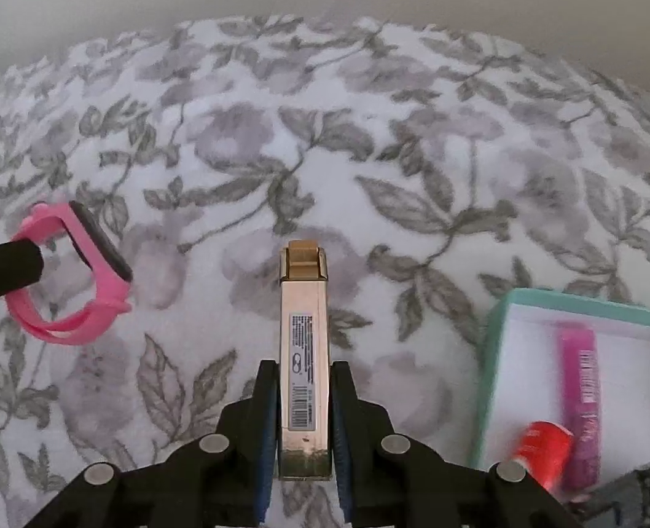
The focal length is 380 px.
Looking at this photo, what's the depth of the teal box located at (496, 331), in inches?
6.1 in.
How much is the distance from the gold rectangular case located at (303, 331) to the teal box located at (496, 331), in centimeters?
9.6 cm.
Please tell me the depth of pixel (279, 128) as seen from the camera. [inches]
9.3 in.
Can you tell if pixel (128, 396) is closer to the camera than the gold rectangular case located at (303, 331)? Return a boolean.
False
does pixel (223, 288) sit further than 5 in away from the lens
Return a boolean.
True
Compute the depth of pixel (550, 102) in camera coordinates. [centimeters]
25.3 cm.
